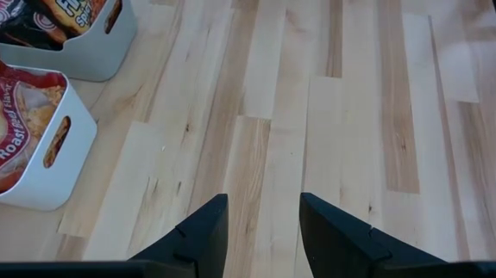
In which lateral direction, left or right, does the white bin at pixel 40,193 sit relative to the gripper? left
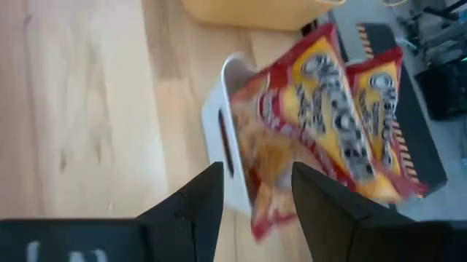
In which lateral direction, left or right, does the red-orange Maruchan packet at pixel 373,76 sit relative to the gripper? right
